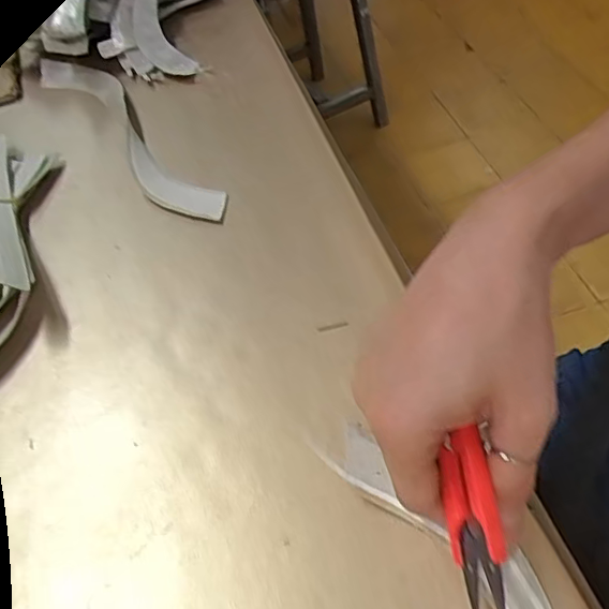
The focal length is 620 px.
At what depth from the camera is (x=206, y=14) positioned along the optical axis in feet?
1.953

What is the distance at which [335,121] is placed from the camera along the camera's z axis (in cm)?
160.1

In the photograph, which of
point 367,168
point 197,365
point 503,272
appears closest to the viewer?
point 503,272

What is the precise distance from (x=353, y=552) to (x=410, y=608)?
3.1 cm

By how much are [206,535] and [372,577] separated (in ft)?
0.244

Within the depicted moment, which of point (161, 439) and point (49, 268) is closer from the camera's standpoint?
point (161, 439)

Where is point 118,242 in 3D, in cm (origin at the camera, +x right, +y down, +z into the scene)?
(-12.0, -4.0, 39.9)

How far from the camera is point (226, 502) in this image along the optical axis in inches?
11.07

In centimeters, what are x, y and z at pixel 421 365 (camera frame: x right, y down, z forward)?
(4.3, 2.2, 22.8)

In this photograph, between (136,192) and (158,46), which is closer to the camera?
(136,192)

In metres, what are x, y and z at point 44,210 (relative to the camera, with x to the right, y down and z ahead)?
(-0.179, -0.065, 0.427)

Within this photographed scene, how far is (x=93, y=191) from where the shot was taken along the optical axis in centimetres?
43.9

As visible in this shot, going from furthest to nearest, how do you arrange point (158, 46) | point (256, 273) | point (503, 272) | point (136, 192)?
1. point (158, 46)
2. point (136, 192)
3. point (256, 273)
4. point (503, 272)

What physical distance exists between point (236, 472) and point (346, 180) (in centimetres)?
22.0

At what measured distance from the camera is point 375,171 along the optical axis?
150.6 cm

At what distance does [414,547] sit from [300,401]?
0.088m

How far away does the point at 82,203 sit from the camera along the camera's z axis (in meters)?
0.432

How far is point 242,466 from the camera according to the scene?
29.1cm

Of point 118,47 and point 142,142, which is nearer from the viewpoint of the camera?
point 142,142

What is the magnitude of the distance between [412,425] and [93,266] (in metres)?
0.249

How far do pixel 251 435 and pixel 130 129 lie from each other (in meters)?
0.282

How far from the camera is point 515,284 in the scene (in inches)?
8.59

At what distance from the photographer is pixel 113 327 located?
0.355 metres
